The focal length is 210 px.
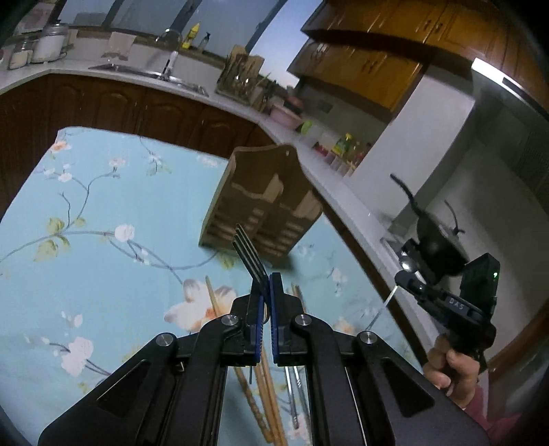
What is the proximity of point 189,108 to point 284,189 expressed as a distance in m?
1.024

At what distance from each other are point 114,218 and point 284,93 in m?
1.856

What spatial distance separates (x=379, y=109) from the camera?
0.904m

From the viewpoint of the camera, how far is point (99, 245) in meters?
0.214

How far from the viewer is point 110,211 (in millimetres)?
259

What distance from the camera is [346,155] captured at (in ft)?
4.113

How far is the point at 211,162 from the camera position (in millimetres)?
539

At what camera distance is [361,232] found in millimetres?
599

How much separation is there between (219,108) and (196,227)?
1.030 meters

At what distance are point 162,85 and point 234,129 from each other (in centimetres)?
53.1

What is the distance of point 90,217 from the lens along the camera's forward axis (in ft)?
0.758

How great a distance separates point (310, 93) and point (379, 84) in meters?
1.011

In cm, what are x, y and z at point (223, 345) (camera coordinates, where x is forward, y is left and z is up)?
(6.6, 1.4, -4.3)

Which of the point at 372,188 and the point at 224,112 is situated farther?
the point at 224,112

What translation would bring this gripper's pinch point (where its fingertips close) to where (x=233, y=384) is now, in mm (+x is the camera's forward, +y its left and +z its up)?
(54, 34, -141)

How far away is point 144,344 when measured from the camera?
0.169m

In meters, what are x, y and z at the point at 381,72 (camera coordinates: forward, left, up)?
(0.799, -0.646, 0.842)

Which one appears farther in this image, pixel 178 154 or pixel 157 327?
pixel 178 154

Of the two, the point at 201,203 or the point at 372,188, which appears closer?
the point at 201,203

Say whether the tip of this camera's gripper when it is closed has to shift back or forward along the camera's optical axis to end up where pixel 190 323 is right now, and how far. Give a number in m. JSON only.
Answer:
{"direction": "forward", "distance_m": 0.088}

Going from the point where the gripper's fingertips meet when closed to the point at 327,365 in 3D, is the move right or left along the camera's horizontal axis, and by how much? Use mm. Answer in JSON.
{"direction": "right", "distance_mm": 19}

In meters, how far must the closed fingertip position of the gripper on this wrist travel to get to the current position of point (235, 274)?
0.190

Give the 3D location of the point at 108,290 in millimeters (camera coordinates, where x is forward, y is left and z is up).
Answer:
(185, 177, -74)

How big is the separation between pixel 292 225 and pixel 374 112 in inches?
47.14

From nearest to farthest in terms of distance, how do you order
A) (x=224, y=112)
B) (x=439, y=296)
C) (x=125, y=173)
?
(x=439, y=296), (x=125, y=173), (x=224, y=112)

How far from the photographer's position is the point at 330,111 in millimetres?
1466

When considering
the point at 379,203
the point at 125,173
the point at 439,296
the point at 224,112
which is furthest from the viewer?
the point at 224,112
